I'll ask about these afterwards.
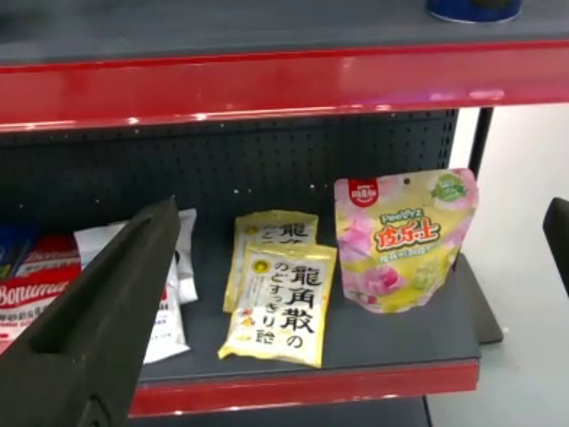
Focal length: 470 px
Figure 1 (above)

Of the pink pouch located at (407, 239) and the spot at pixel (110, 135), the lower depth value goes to the pink pouch located at (407, 239).
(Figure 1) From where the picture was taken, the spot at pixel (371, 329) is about 62.7 centimeters away.
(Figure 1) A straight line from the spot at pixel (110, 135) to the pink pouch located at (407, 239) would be 44.6 centimeters long.
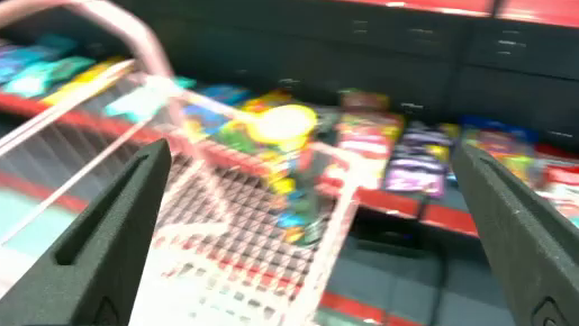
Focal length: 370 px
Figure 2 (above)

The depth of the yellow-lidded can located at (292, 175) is 46.9 centimeters.
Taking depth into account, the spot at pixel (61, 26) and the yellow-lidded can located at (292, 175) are 109.7 centimeters apart.
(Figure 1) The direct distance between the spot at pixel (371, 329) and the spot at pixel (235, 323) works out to 18.0 centimeters.
